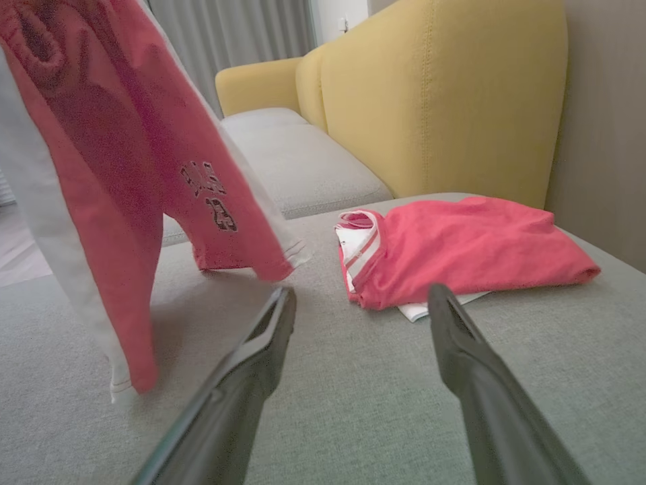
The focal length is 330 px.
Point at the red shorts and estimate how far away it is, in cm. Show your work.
Pixel: (94, 135)
Edge pixels: (18, 204), (210, 107)
Size in the image = sqrt((210 - 18)**2 + (204 - 107)**2) = 215 px
Actual size ~ 11.4 cm
Depth = focal length * actual size / size in the image = 330 * 11.4 / 215 = 17.5 cm
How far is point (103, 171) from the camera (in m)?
0.200
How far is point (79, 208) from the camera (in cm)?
18.2
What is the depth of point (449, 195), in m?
0.512
